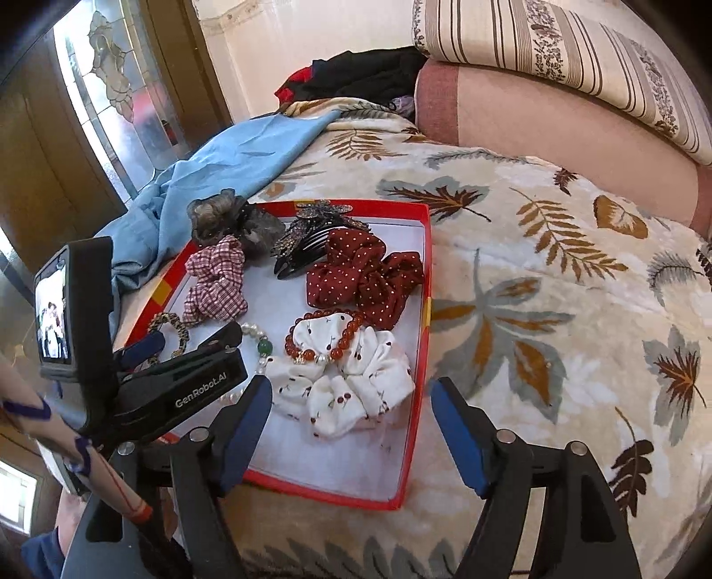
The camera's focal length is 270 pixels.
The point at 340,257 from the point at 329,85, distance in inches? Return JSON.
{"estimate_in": 25.8}
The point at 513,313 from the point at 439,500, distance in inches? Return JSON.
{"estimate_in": 6.3}
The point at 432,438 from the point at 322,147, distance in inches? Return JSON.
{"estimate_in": 19.6}
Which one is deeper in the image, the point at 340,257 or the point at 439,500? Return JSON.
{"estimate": "point at 340,257"}
